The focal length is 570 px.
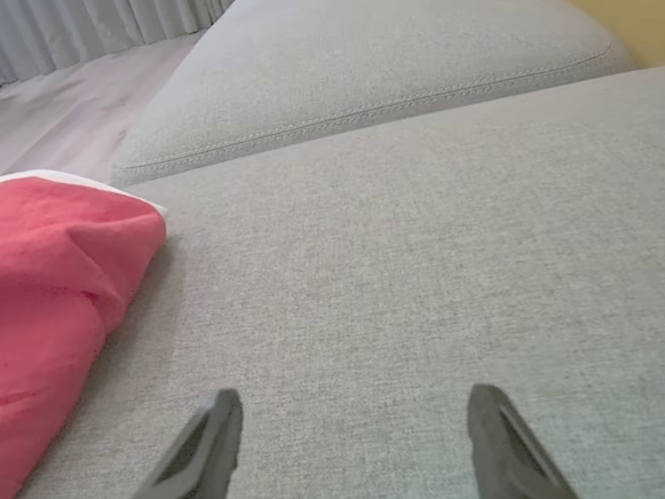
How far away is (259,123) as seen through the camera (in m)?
0.586

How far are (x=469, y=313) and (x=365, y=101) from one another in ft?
1.345

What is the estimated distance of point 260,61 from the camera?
683 mm

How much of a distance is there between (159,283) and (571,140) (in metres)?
0.210

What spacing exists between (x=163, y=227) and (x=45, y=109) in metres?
2.896

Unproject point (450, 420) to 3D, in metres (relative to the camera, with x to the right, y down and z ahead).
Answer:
(0.034, 0.049, 0.155)

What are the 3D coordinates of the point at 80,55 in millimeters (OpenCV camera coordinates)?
(-1515, -1147, 3688)

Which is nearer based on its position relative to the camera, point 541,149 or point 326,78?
point 541,149

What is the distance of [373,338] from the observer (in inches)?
7.49

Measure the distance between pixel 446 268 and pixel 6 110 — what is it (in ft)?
11.035

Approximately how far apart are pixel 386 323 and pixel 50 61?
4078mm

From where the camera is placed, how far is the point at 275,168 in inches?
14.00

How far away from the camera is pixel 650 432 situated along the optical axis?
0.138 m

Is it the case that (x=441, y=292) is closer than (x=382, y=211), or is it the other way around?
(x=441, y=292)

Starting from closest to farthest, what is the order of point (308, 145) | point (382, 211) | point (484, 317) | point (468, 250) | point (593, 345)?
point (593, 345)
point (484, 317)
point (468, 250)
point (382, 211)
point (308, 145)

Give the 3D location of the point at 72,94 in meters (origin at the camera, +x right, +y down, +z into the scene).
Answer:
(-1.255, -0.734, 2.932)

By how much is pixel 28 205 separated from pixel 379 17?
1.816ft

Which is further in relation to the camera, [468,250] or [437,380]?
[468,250]

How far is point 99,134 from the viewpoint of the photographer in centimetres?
215.2

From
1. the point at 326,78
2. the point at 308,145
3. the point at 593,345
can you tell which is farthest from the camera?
the point at 326,78

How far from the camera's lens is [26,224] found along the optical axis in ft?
0.746

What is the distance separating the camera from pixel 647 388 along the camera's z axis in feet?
0.492

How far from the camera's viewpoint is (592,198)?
0.237 m
